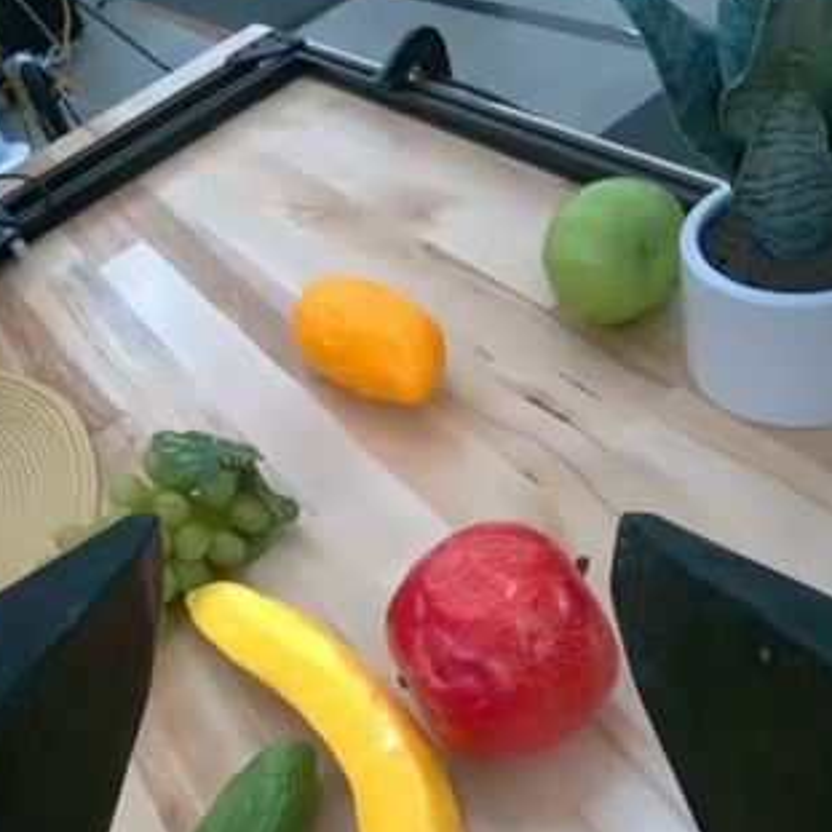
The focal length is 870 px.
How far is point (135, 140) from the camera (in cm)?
82.1
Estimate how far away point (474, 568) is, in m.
0.30
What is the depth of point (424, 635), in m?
0.30
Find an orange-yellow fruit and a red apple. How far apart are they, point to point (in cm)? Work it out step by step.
Orange-yellow fruit: pixel (370, 341), depth ≈ 44.7 cm
Red apple: pixel (501, 640), depth ≈ 28.2 cm
Offset across the image ≈ 11.4 cm
Depth offset = 44.7 - 28.2 = 16.5 cm
Total distance = sqrt(offset across the image^2 + depth offset^2) = sqrt(11.4^2 + 16.5^2) = 20.1 cm
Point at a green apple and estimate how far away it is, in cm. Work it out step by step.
Location: (613, 260)
Edge pixels: (605, 325), (618, 178)
Span in pixels = sqrt((618 - 605)^2 + (325 - 178)^2) = 148 px
True span ≈ 7.3 cm
Distance from the camera = focal length * true span / span in pixels = 870 * 7.3 / 148 = 42.9 cm
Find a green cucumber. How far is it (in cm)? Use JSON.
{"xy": [252, 830], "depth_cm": 30.7}
